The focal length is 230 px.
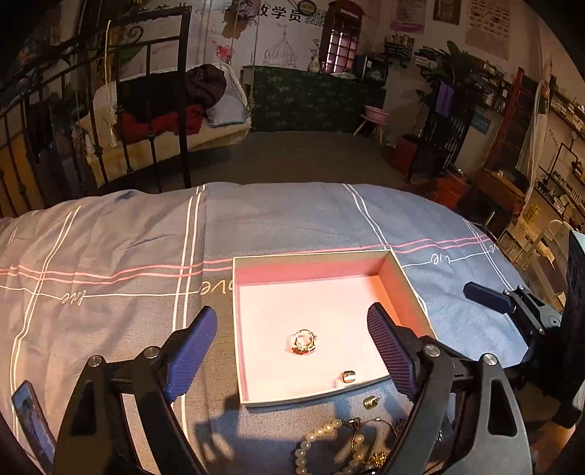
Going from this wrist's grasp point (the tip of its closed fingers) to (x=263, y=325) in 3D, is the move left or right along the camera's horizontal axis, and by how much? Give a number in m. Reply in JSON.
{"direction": "left", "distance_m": 0.031}

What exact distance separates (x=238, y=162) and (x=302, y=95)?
1222mm

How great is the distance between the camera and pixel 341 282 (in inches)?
11.39

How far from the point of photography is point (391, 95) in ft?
7.948

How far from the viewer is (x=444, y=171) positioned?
1.928 m

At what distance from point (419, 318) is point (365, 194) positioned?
0.310 m

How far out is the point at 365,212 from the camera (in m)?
0.414

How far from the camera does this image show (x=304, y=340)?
0.745ft

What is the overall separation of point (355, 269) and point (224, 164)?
1.569 metres

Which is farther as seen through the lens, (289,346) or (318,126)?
(318,126)

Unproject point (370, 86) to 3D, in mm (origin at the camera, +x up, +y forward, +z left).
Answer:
(2134, 2314, -1046)

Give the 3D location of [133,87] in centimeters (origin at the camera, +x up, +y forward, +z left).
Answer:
(102.8, 88.9, 102.7)

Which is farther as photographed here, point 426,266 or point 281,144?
point 281,144

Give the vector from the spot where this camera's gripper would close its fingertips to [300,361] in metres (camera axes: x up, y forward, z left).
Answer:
(-0.084, 0.080, -0.008)

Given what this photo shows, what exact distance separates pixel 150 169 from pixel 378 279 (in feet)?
4.497

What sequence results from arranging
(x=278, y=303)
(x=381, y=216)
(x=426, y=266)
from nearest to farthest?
1. (x=278, y=303)
2. (x=426, y=266)
3. (x=381, y=216)

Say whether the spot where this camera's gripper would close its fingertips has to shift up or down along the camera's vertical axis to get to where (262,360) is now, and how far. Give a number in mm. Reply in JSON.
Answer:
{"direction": "down", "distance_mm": 81}

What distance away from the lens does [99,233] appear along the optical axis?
11.53 inches

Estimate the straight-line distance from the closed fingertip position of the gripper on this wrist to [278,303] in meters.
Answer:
0.132

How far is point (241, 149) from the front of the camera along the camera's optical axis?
71.31 inches

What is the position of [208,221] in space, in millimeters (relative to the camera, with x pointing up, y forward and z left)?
(40, 343, 134)

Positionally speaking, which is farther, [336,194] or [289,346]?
[336,194]

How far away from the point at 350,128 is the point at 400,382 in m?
3.114

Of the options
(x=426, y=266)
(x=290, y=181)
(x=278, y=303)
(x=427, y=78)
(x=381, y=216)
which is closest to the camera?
(x=278, y=303)

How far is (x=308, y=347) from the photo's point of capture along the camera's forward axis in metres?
0.221

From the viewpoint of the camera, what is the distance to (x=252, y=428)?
6.04 inches

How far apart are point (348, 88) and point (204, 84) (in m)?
1.876
